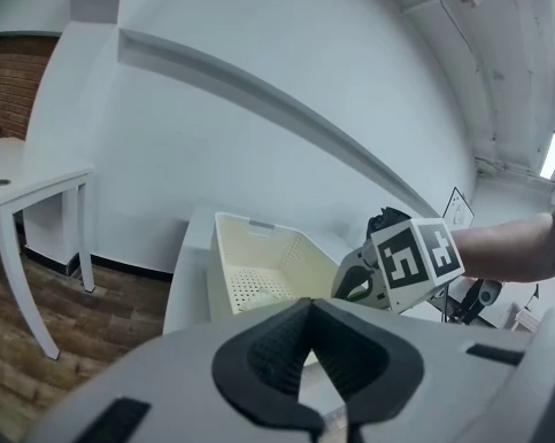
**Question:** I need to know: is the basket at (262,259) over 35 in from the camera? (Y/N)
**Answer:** N

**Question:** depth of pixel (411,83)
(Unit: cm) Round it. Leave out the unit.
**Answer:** 108

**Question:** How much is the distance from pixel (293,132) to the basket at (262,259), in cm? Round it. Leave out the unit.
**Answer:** 96

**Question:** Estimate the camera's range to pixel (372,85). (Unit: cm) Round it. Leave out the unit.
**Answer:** 100

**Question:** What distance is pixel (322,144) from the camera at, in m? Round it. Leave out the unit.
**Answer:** 1.21

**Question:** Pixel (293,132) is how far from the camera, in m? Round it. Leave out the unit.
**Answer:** 1.11

